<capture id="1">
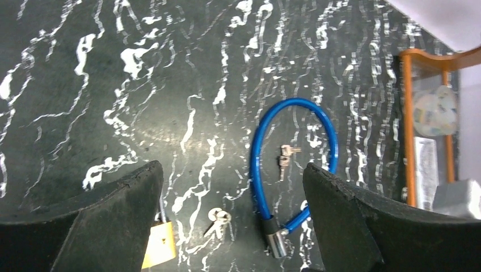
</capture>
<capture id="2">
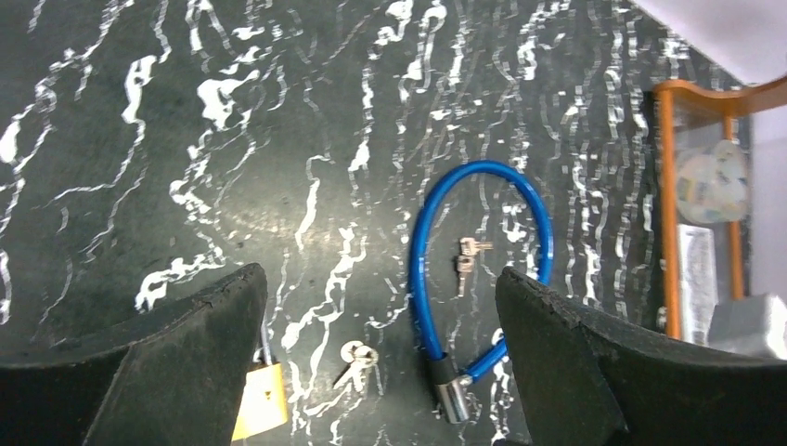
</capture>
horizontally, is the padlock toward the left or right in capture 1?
left
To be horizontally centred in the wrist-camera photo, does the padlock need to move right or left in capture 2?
right
